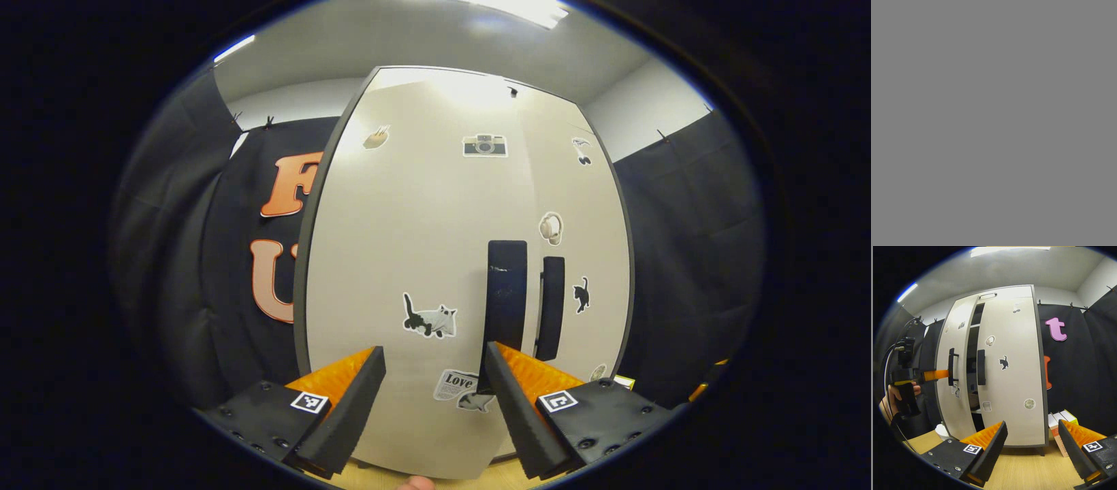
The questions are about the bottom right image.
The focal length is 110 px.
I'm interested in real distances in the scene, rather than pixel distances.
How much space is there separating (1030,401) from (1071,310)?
47.76 inches

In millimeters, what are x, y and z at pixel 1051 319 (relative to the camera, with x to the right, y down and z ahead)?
(500, -545, 850)

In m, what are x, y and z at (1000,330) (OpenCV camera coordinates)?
(0.014, -0.185, 0.457)

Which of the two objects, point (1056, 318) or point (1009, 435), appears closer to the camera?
point (1009, 435)

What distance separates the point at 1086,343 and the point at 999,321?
0.84 m

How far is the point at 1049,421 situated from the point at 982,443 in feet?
1.40

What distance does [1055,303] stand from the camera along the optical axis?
1093 millimetres

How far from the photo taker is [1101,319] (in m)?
0.55

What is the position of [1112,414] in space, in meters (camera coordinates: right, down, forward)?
(0.872, 0.440, 0.381)

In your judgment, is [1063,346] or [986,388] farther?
[1063,346]

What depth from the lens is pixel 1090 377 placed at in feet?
2.15

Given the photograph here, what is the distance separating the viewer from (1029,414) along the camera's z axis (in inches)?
14.84

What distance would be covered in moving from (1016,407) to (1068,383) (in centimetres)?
60.8

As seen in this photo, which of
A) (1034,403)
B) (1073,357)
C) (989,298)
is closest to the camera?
(1034,403)

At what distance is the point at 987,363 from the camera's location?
0.46 m

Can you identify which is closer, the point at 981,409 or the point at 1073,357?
the point at 981,409

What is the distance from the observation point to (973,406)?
0.49 meters

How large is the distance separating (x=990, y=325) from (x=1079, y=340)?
2.711 feet

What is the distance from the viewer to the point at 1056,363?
786mm

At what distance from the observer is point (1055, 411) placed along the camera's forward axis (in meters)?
0.73

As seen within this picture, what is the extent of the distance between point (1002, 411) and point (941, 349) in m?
0.46

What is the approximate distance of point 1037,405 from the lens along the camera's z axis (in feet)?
1.22

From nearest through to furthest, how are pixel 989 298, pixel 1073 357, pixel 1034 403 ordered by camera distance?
pixel 1034 403 → pixel 989 298 → pixel 1073 357
